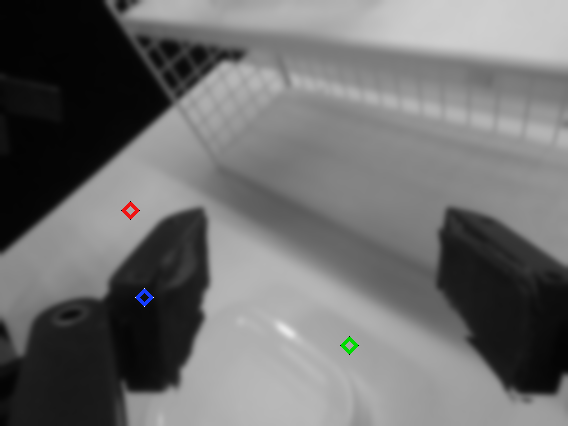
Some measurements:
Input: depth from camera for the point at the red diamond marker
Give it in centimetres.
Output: About 51.1 cm
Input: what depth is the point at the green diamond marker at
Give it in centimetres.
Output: About 30.3 cm
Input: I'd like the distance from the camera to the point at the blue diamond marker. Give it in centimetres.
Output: About 7.0 cm
